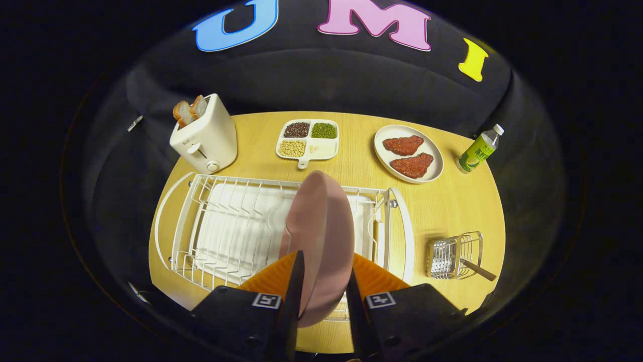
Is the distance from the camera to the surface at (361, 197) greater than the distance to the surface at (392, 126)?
No.
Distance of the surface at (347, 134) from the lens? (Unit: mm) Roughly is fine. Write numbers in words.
Four hundred thirty-two millimetres.
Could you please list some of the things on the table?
Toaster, dish rack, divided dish, plate of meat, bottle, metal basket
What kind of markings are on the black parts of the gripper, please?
Black-and-white square markers
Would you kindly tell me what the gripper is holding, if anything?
The gripper is holding a pink, plate-like dish.
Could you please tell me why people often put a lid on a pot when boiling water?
A lid keeps heat in, so the water boils faster.
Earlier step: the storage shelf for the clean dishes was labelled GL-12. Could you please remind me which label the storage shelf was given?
GL-12
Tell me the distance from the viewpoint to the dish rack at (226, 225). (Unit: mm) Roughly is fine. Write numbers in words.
Two hundred ninety-two millimetres.
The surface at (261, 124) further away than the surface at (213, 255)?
Yes.
